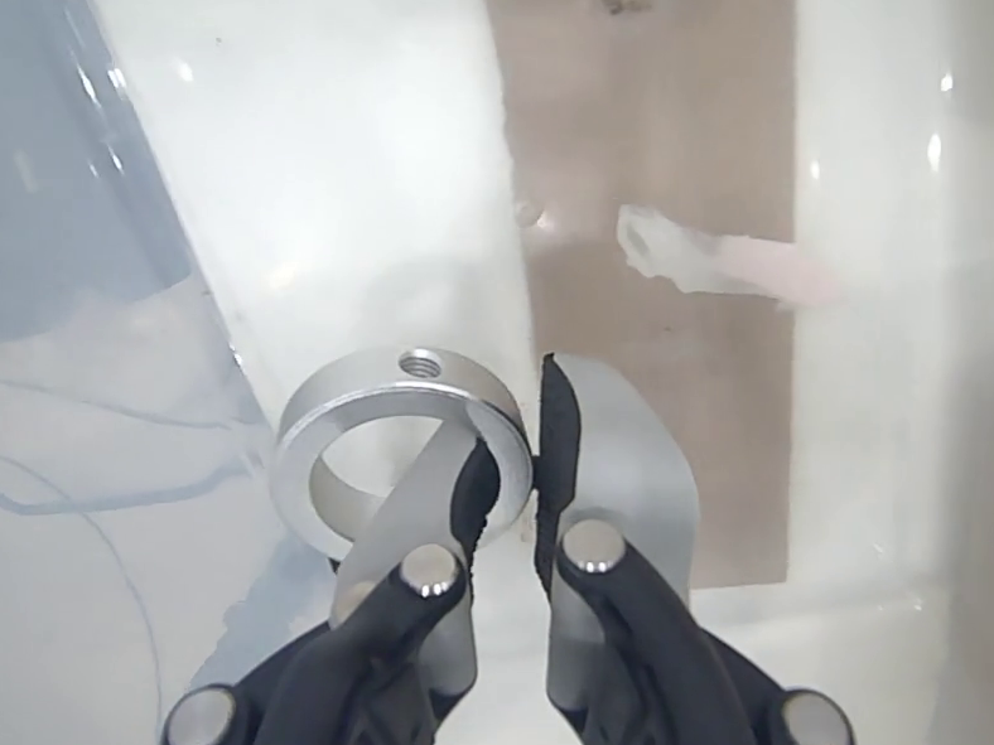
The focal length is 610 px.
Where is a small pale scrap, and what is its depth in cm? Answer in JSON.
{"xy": [707, 266], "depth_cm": 13.4}
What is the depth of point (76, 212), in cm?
12.4
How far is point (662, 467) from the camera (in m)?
0.10
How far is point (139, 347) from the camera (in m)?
0.14
